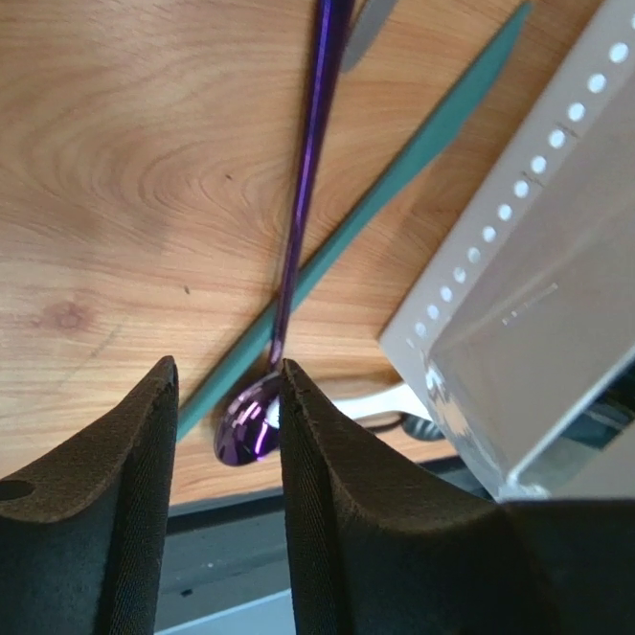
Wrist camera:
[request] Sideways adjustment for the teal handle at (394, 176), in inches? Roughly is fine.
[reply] right by 2 in
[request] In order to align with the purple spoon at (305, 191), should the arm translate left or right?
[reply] right
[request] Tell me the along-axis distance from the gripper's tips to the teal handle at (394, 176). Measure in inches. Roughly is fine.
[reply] approx. 3 in
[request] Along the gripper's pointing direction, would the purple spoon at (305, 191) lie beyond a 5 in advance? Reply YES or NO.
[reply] NO
